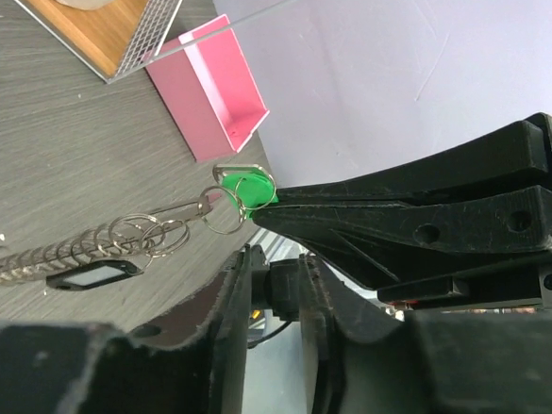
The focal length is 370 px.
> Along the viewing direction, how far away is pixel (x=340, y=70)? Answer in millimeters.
Looks like 692 mm.
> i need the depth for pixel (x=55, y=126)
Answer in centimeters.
Looks like 37.7 cm.
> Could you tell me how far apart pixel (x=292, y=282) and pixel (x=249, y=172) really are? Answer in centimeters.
Approximately 38.6 cm.
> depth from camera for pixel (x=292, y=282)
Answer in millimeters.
519 mm from the camera.
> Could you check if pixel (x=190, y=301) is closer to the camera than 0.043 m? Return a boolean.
false
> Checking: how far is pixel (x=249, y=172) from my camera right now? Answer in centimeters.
Approximately 15.5 cm.
